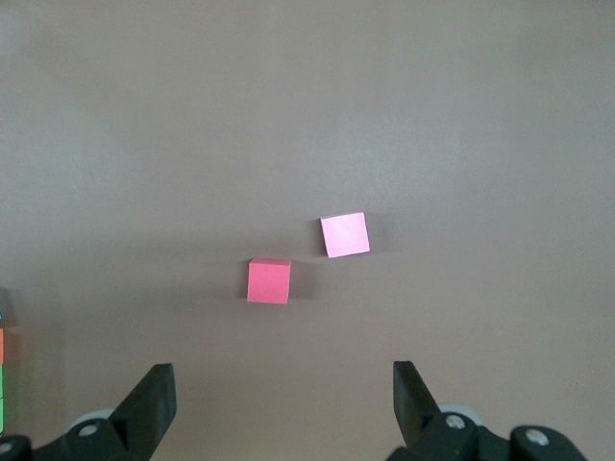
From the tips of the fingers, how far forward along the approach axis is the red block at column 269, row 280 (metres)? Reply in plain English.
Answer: Depth-wise, along the approach, the red block at column 269, row 280 lies in front of the fingers by 0.391m.
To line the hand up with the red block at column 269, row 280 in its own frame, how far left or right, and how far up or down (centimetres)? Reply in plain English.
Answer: The sideways and vertical offset from the gripper's axis to the red block at column 269, row 280 is 4.6cm left and 5.9cm down.
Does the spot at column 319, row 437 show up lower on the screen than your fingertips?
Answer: Yes.
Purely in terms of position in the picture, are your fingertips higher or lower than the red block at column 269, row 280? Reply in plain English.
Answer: In the picture, the fingertips appear lower than the red block at column 269, row 280.
